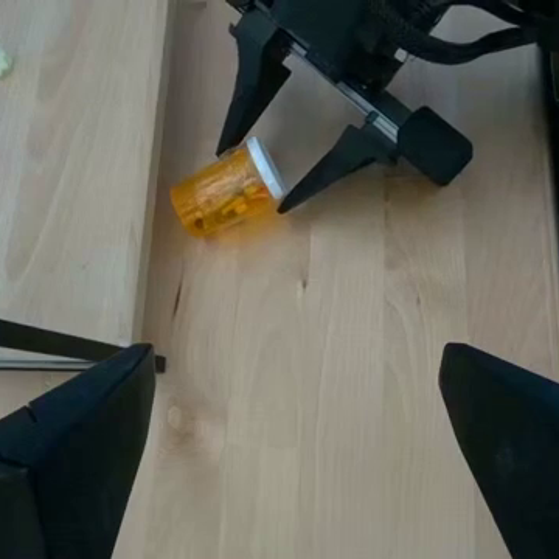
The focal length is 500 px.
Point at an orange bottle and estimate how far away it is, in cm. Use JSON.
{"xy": [224, 188], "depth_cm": 31.5}
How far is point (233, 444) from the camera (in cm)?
30.7
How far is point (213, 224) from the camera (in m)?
0.331
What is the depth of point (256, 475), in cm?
29.8
